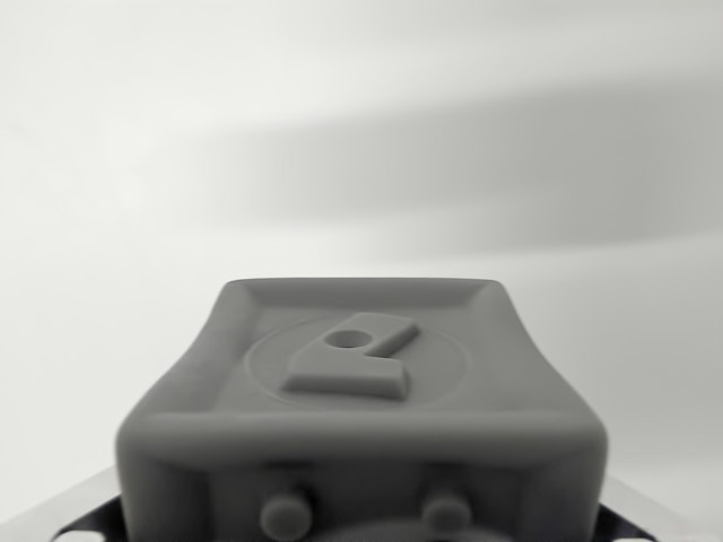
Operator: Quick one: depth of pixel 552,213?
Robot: approx. 265 mm
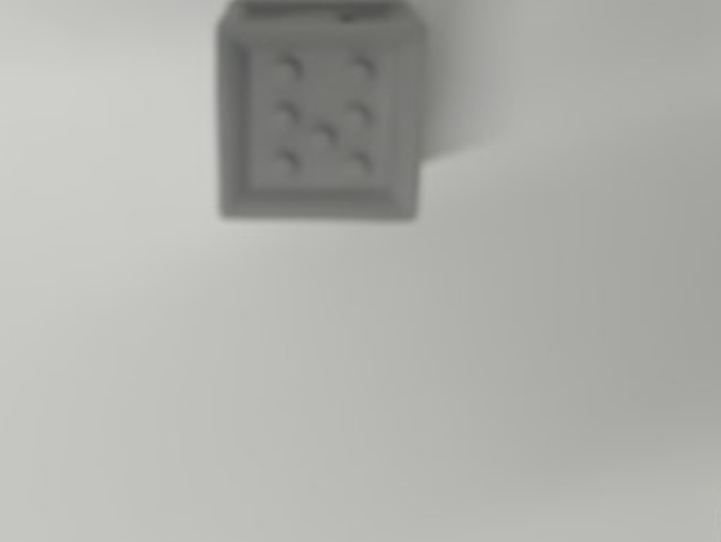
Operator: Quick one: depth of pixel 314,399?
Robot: approx. 383 mm
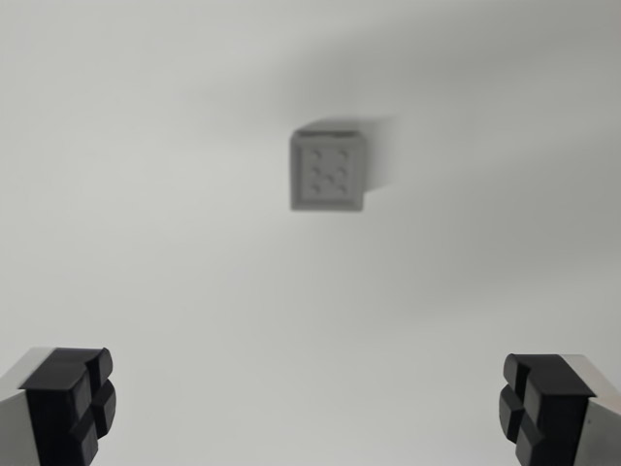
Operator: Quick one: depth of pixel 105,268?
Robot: approx. 438 mm
